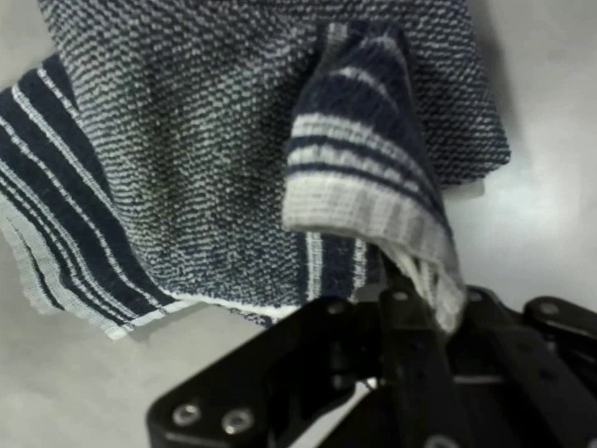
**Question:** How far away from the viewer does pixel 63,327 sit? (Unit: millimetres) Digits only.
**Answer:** 335

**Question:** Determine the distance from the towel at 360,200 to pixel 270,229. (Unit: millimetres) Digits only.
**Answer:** 61

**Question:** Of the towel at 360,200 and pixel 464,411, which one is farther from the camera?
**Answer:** towel at 360,200

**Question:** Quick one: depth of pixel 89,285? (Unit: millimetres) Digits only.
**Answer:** 289

